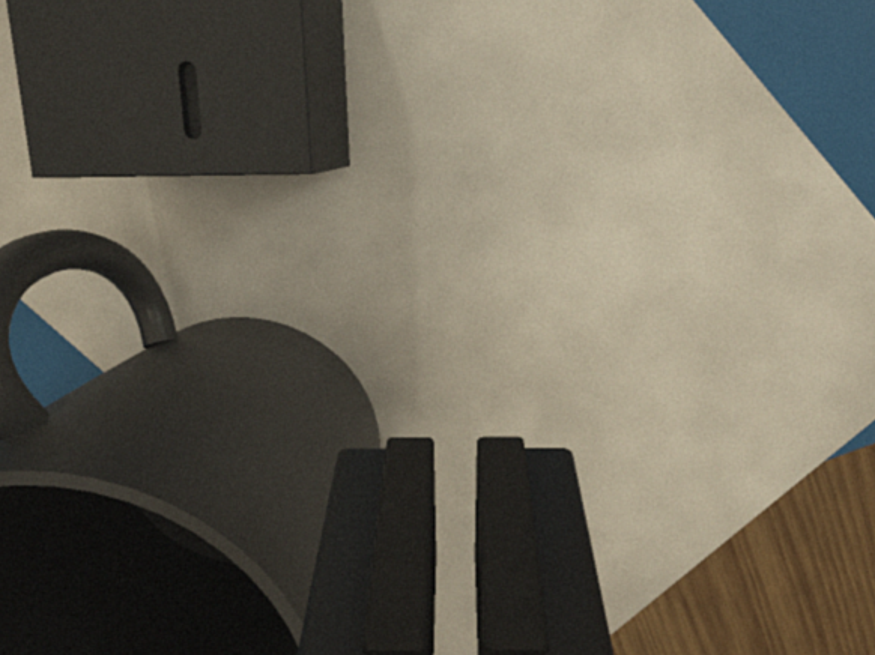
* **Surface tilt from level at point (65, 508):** 88°
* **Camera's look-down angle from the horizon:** 76°
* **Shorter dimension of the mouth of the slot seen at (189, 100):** 0.4 cm
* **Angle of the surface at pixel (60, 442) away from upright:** 0°
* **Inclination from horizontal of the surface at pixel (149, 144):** 0°
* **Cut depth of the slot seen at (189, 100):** 0.4 cm
